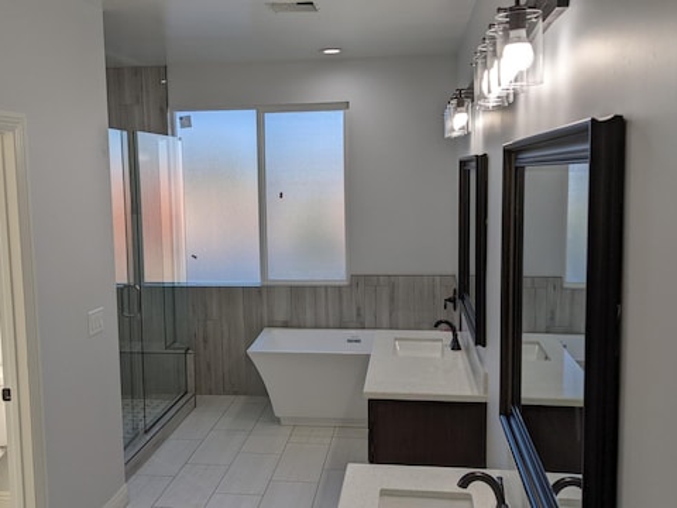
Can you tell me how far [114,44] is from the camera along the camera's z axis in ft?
15.0

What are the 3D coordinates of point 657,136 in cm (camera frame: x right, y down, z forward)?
(43, -16, 92)

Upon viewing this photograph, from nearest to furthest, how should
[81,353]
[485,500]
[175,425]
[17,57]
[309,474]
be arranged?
1. [485,500]
2. [17,57]
3. [81,353]
4. [309,474]
5. [175,425]

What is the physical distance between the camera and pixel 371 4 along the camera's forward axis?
3.72m

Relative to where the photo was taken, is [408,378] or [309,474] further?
[309,474]

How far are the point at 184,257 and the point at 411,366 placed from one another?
8.46 feet

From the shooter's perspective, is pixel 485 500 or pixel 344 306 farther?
pixel 344 306

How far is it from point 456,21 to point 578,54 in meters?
3.07

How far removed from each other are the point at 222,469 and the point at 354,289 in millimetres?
1877

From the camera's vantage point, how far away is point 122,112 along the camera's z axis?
448cm

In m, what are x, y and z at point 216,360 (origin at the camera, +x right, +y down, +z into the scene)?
(-1.05, 0.92, 5.72)

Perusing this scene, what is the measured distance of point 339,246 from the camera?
5619 mm

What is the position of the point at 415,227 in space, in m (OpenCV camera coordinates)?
(0.62, -0.21, 5.49)

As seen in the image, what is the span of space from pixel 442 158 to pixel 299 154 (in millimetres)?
1166

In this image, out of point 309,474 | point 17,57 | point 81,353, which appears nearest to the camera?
point 17,57

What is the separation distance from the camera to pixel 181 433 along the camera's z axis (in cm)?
494

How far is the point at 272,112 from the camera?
18.1 ft

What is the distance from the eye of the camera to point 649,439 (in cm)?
98

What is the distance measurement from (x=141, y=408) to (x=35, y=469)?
1797 mm

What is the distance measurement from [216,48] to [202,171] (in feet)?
3.81

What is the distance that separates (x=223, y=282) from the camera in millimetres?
5696

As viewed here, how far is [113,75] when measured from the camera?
14.8 ft

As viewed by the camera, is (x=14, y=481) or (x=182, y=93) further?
(x=182, y=93)
